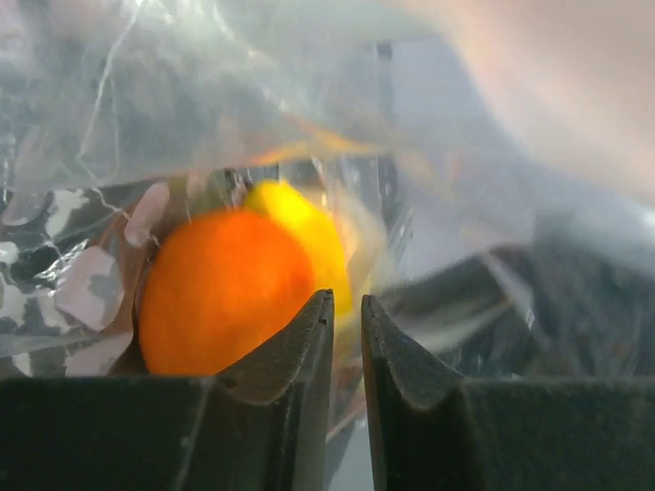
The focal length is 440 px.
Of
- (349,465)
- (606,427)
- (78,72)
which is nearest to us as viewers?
(606,427)

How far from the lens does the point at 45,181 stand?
144 mm

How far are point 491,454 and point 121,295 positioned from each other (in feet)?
0.563

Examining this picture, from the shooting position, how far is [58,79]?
0.479 feet

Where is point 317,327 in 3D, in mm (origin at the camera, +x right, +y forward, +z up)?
(-2, 110, -20)

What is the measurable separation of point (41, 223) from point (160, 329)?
5.5cm

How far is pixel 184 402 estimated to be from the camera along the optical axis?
34mm

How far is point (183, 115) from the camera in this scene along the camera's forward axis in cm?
19.9

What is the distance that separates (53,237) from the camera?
0.485 feet

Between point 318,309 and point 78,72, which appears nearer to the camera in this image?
point 318,309

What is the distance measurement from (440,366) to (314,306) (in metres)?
0.051

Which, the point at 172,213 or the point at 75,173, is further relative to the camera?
the point at 172,213

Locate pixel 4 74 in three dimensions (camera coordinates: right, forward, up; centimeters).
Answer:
(-9.2, 13.1, 4.9)

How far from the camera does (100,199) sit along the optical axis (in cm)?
16.4

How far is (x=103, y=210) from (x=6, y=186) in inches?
1.38

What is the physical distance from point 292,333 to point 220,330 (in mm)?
71

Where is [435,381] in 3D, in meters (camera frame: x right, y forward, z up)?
(0.019, 0.075, -0.023)

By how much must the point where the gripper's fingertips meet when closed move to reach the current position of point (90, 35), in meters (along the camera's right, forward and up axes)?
(-0.088, 0.007, 0.092)

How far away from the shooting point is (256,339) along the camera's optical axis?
17.1cm

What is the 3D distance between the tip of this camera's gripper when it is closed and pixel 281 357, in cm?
6.1

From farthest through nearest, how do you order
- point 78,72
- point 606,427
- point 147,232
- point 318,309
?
point 147,232, point 78,72, point 318,309, point 606,427

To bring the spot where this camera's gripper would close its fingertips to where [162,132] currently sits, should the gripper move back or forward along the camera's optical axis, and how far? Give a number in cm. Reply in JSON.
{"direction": "forward", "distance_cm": 4.0}

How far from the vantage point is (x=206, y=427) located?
0.037 metres

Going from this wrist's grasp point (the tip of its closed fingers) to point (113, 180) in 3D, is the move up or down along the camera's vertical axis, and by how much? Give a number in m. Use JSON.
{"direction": "up", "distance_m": 0.043}

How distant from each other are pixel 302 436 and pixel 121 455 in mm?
46

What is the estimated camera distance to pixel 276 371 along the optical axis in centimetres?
8.2

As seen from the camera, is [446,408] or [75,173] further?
[75,173]
